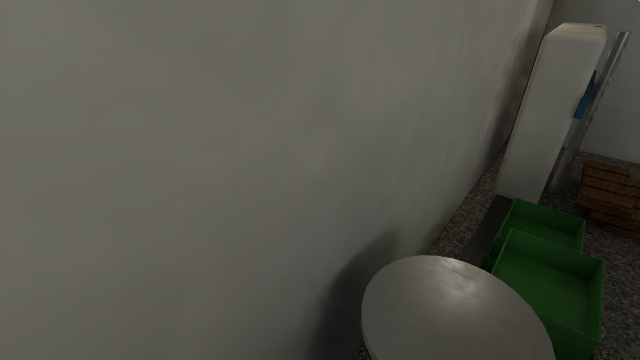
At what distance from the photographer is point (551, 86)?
260.4cm

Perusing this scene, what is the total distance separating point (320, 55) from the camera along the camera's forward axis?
800mm

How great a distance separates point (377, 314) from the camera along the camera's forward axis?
104.3 centimetres

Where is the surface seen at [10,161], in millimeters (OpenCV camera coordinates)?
(-388, -23, 400)

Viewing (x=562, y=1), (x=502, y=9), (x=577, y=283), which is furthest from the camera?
(x=562, y=1)

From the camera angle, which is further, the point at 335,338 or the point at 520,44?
the point at 520,44

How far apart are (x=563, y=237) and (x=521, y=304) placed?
185.8 centimetres

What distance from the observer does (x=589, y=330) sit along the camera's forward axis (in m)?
1.550

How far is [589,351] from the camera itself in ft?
4.700

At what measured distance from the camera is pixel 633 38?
3.511 meters

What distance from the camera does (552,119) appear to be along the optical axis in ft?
8.828

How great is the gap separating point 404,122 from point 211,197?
0.958 meters

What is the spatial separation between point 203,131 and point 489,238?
2703mm

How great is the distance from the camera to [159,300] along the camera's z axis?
0.651 meters

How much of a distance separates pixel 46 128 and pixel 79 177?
8.0 centimetres

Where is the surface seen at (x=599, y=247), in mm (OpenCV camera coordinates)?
(2331, 563, 2662)

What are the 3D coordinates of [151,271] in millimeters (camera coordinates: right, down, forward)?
(-324, 176, 614)

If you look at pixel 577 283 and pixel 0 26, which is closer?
pixel 0 26

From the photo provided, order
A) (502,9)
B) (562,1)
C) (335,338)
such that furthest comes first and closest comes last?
1. (562,1)
2. (502,9)
3. (335,338)

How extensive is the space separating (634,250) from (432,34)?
2773 mm

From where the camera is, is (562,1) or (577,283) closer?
(577,283)

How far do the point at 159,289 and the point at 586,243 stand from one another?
3.319 m

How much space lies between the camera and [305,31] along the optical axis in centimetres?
73.2
